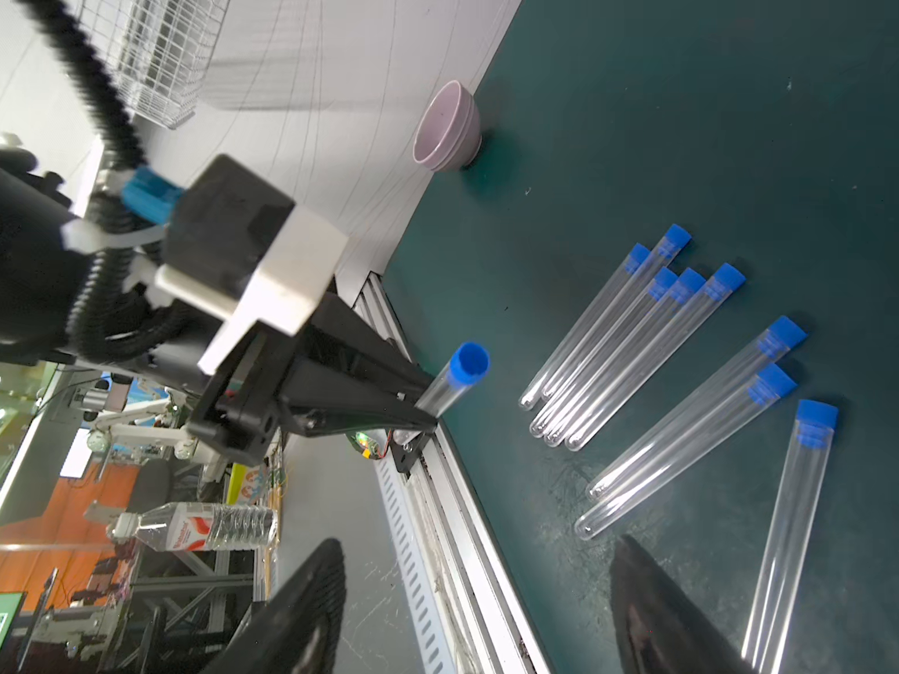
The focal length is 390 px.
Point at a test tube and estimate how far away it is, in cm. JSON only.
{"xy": [772, 383], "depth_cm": 20.9}
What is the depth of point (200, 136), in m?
0.55
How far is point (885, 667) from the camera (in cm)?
16.0
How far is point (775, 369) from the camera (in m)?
0.21
